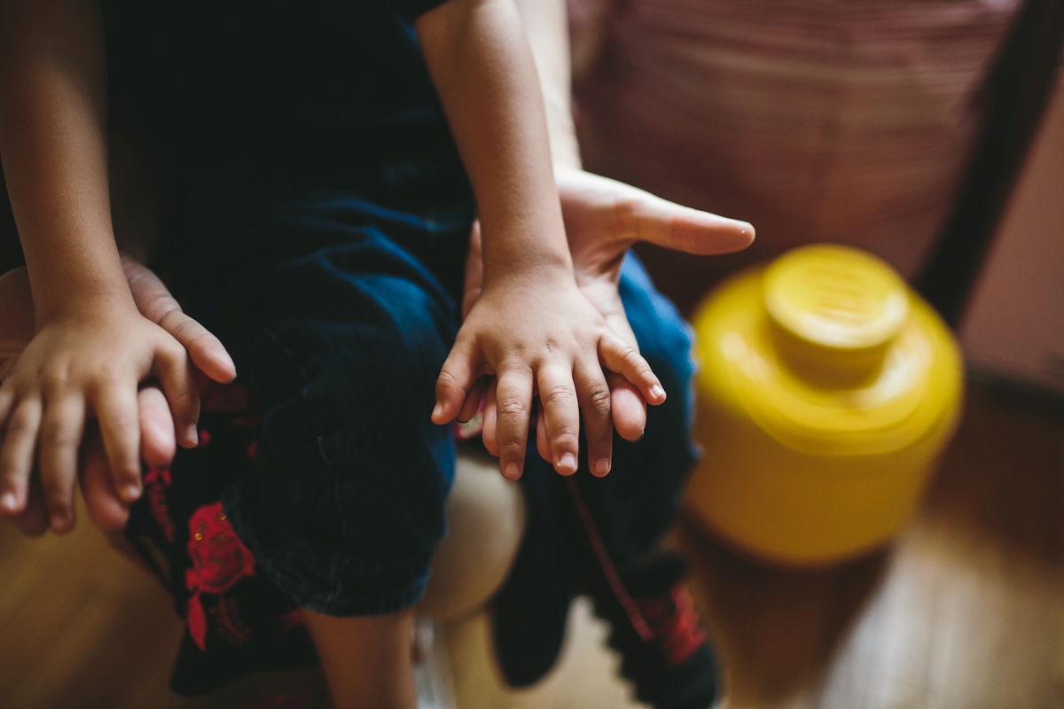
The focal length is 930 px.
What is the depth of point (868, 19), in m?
0.616
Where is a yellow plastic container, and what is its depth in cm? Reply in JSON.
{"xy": [817, 404], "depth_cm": 59.0}
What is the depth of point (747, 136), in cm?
66.8
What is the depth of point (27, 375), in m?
0.327
